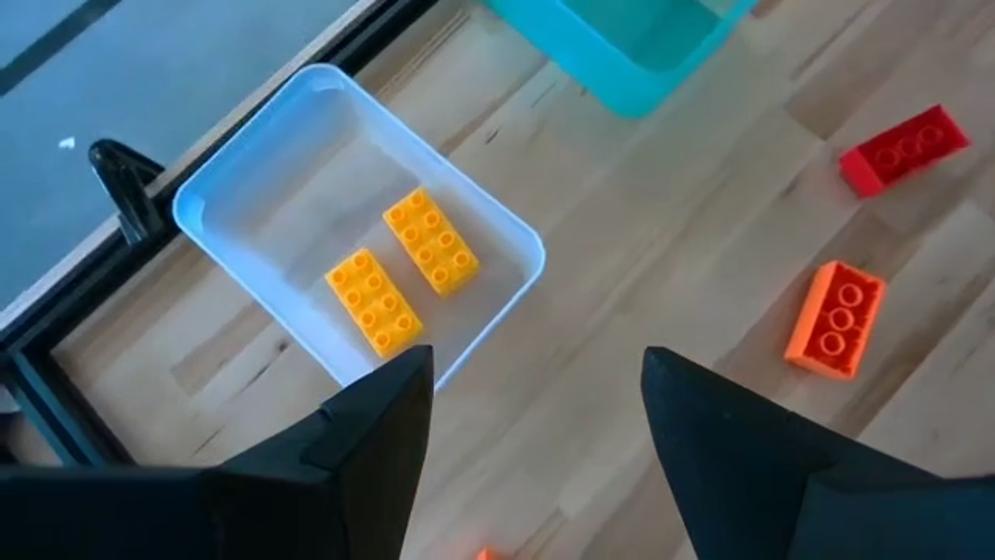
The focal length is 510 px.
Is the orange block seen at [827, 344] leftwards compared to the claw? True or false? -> false
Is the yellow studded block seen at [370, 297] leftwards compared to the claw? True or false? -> true
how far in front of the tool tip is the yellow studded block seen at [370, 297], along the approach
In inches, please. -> 7.6 in
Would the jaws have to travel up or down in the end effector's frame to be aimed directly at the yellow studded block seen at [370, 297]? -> down
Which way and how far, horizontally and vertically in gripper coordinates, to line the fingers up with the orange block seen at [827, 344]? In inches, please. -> 7.3 in right, 3.2 in down
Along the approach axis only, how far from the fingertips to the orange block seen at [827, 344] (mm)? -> 175 mm
